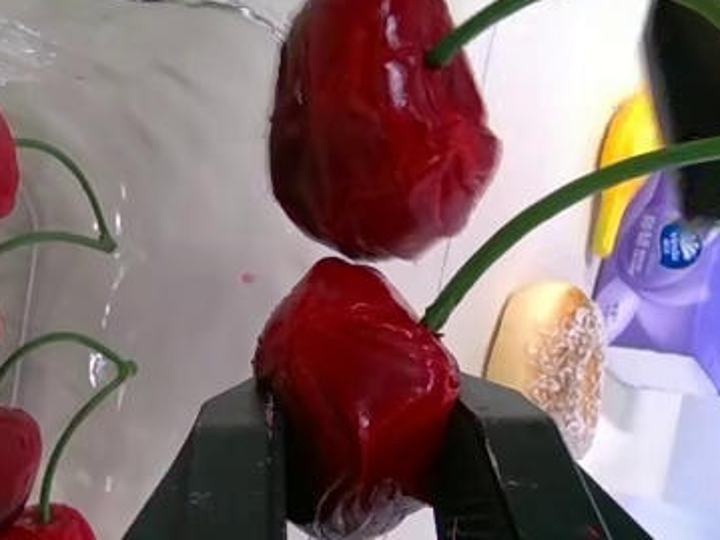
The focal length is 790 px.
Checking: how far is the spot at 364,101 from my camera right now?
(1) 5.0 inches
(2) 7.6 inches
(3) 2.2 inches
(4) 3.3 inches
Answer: 4
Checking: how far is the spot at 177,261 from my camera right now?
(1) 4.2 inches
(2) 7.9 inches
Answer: 2
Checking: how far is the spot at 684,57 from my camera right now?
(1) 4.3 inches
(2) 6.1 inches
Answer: 1
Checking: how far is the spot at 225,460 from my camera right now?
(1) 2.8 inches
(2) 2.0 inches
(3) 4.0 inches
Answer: 1
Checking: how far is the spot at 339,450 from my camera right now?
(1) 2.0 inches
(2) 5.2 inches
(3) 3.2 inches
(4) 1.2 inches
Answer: 3
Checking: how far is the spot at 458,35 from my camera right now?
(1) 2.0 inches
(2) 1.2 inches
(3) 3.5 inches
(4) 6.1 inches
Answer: 3
